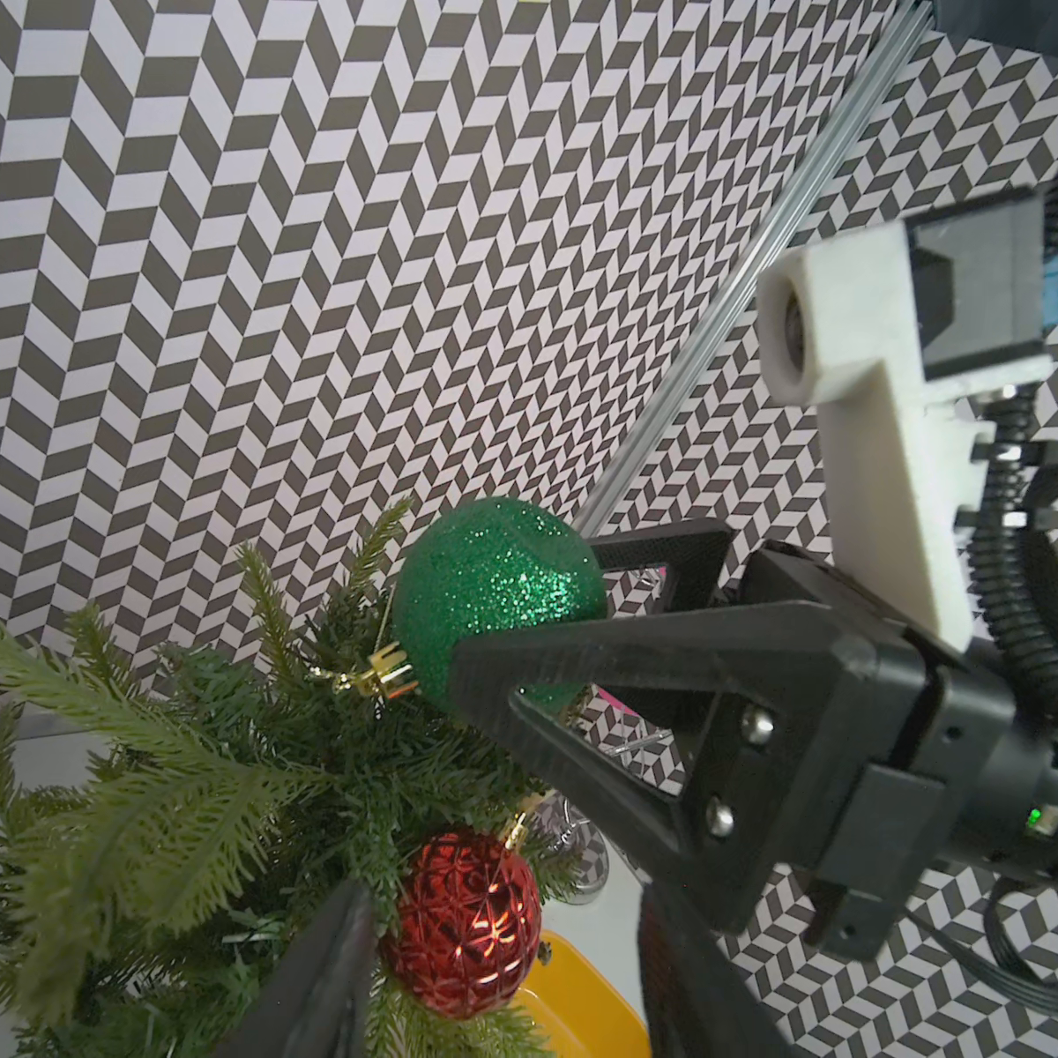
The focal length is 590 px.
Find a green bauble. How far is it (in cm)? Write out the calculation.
Location: (501, 567)
Edges: (395, 638), (578, 535)
Span in pixels = √((578 - 395)² + (638 - 535)²) = 210 px
Real span ≈ 5.2 cm
Distance = focal length × real span / span in pixels = 590 × 5.2 / 210 = 14.6 cm
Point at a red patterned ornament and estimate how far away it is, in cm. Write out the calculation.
Location: (459, 949)
Edges: (400, 900), (536, 951)
Span in pixels = √((536 - 400)² + (951 - 900)²) = 145 px
Real span ≈ 4.6 cm
Distance = focal length × real span / span in pixels = 590 × 4.6 / 145 = 18.7 cm
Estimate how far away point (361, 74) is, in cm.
36.9
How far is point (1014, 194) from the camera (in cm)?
11.7
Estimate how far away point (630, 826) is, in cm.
12.7
